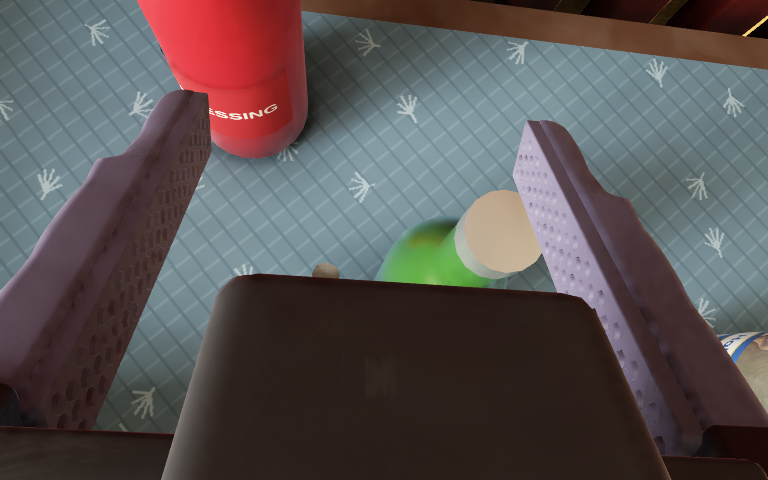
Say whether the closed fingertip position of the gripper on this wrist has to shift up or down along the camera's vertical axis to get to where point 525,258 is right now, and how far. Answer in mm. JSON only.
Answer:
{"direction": "down", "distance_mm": 33}

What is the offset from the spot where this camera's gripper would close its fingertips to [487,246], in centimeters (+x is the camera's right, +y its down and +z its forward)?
(3.8, 2.9, 3.8)

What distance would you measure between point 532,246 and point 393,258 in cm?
10.4

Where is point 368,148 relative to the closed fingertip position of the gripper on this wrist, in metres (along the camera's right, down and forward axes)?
(-0.007, -0.037, 0.280)

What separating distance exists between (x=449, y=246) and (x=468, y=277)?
13mm

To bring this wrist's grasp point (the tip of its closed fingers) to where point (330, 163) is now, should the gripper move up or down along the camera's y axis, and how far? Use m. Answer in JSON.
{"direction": "up", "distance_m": 0.026}

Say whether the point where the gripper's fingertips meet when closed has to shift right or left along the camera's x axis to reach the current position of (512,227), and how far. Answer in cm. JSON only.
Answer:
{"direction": "right", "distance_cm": 4.6}

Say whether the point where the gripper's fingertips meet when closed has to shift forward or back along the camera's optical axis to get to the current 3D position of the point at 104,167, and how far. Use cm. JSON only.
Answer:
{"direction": "back", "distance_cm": 4.4}

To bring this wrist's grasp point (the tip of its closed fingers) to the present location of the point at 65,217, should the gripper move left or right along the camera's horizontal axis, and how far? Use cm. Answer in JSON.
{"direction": "left", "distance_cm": 5.0}

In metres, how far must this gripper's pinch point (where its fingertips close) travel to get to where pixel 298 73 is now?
0.204

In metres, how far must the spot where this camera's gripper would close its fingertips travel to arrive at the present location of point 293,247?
0.270

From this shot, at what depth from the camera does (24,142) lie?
0.426 metres

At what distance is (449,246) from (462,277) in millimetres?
13

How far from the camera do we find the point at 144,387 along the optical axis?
1.321 ft

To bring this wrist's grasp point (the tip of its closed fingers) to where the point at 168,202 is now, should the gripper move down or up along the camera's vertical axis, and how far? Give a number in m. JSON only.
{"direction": "down", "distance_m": 0.020}

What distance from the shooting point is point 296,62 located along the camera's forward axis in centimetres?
34.0

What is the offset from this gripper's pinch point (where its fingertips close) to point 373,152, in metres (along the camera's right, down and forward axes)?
(-0.003, -0.034, 0.279)

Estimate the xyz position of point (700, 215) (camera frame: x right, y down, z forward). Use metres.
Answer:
(0.229, -0.018, 0.458)

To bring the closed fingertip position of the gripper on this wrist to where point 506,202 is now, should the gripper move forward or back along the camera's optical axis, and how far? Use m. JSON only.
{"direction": "forward", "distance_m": 0.041}

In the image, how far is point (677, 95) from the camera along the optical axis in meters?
0.475
